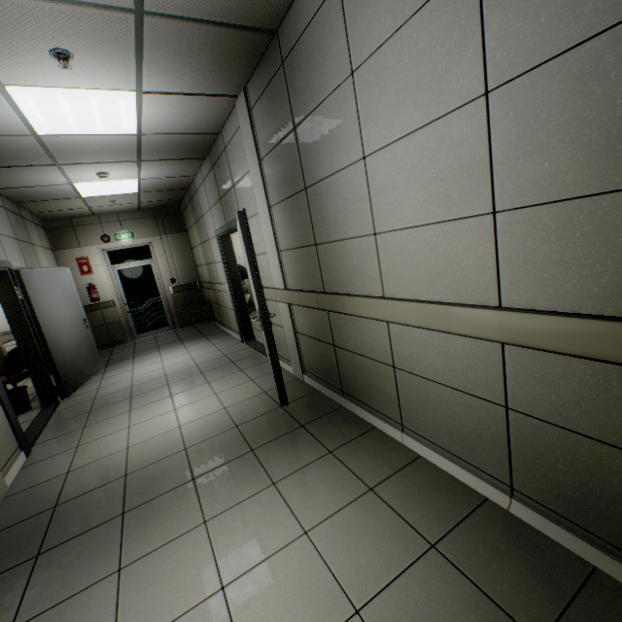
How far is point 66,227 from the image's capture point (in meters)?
7.45

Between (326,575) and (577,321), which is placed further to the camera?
(326,575)

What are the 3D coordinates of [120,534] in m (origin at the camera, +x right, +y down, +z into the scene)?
(-1.29, 1.50, 2.09)

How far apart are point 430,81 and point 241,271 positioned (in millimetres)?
4881

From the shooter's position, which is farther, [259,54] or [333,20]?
[259,54]

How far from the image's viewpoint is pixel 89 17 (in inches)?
78.2

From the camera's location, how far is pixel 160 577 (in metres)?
1.74

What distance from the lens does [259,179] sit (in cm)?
342

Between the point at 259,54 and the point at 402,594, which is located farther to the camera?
the point at 259,54

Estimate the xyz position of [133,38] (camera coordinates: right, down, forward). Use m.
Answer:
(-1.27, -1.96, 2.23)

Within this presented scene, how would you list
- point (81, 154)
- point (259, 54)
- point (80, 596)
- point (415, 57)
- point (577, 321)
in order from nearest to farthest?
point (577, 321), point (415, 57), point (80, 596), point (259, 54), point (81, 154)

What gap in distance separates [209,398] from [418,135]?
3558 millimetres

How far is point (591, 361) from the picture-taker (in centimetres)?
123

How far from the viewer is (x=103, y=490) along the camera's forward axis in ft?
8.43

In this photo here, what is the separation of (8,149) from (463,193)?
4.77 metres

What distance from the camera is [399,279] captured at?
6.63ft

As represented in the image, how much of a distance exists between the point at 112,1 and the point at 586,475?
11.8 ft

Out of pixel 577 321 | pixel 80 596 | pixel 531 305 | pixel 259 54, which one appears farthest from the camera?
pixel 259 54

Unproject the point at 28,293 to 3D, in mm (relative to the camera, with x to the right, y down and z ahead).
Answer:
(-4099, -247, 4516)

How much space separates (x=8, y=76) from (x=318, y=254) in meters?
2.73

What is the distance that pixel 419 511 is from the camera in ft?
6.03

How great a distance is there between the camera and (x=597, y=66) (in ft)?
3.30

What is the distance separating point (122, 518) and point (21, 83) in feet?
11.3
